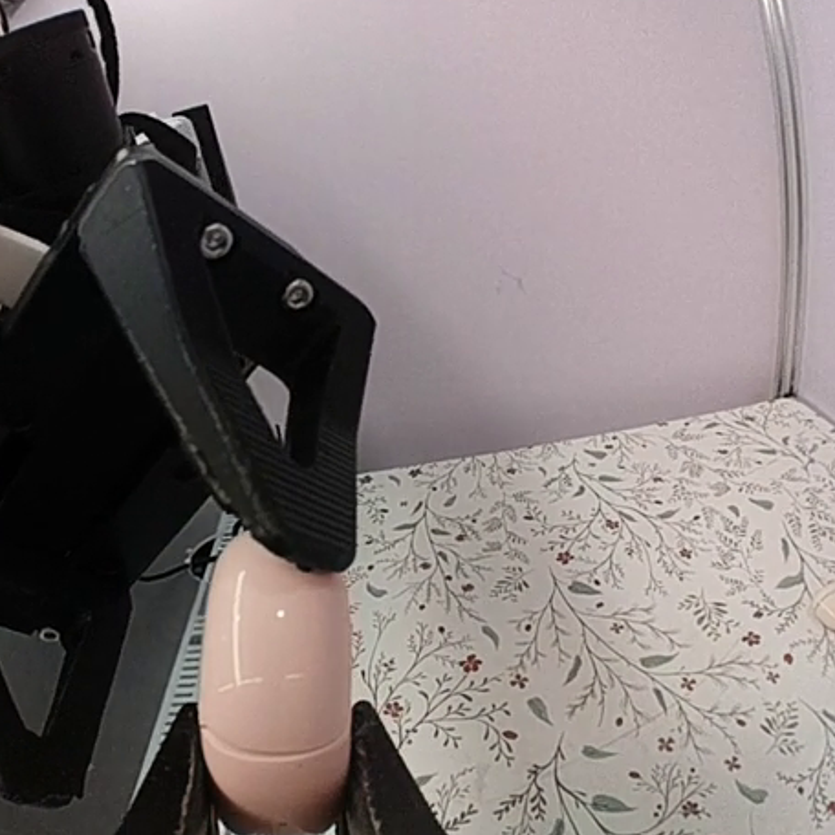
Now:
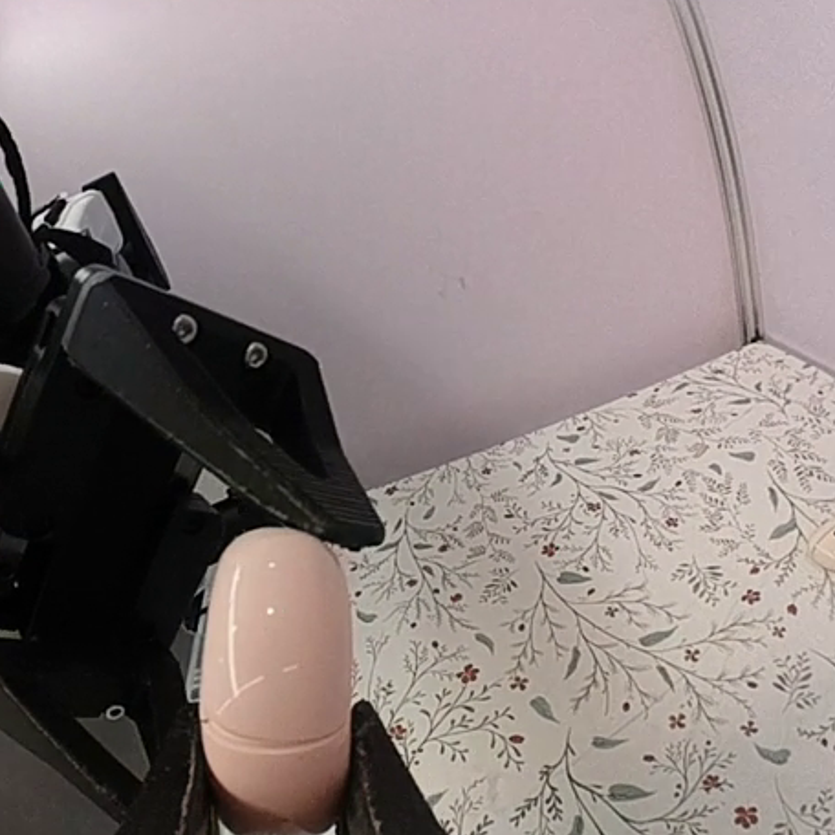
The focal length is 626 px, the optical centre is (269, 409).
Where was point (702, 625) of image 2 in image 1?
[701, 657]
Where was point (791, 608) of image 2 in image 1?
[788, 657]
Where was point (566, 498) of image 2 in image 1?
[586, 511]
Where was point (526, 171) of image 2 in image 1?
[601, 186]
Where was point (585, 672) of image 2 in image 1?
[583, 682]
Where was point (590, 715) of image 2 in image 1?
[584, 723]
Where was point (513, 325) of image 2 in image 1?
[561, 333]
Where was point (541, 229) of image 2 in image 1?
[605, 246]
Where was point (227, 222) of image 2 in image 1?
[302, 180]
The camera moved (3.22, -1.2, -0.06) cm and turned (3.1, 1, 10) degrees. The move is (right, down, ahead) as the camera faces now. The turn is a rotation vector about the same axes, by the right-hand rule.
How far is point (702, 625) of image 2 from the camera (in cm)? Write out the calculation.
In image 1: (701, 657)
Lens distortion: too large to triangulate
Estimated depth: about 39.2 cm
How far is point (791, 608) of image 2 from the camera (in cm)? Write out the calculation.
In image 1: (788, 657)
Lens distortion: too large to triangulate
Estimated depth: about 35.3 cm
